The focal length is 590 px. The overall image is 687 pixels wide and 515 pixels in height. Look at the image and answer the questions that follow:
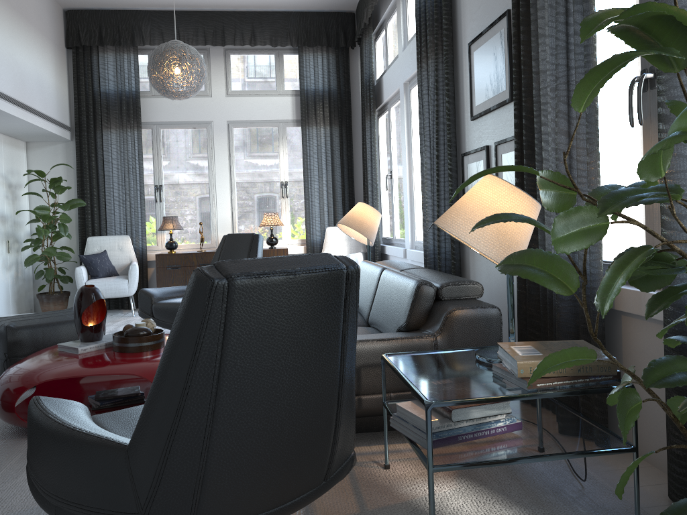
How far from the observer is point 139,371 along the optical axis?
8.52 ft

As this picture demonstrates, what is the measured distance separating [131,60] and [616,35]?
6.45 meters

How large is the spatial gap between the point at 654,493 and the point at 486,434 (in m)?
0.63

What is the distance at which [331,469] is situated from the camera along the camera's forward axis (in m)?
1.45

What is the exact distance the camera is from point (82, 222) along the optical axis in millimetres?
6525

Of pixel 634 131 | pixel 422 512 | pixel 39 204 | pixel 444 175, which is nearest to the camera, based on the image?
pixel 422 512

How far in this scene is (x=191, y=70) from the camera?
203 inches

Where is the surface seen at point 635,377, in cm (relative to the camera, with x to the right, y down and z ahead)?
(55, 27, 111)

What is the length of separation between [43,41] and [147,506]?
581cm

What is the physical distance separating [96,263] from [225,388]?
5395 mm

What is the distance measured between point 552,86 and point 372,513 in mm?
1709

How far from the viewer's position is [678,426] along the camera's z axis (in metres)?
1.05

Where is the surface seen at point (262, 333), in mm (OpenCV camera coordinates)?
(-161, 199, 1186)

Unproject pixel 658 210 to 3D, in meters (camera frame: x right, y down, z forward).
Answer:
(1.07, -0.08, 2.02)

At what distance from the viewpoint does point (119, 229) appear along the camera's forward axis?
656cm

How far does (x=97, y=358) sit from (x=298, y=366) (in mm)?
1818

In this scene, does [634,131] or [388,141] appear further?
[388,141]

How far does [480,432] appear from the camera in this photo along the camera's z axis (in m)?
1.69

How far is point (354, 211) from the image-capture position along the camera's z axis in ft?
14.5

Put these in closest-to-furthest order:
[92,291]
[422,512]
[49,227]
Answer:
1. [422,512]
2. [92,291]
3. [49,227]

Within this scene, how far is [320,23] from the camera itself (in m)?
6.79

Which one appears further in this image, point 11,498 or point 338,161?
point 338,161

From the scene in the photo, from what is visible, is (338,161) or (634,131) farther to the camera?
(338,161)
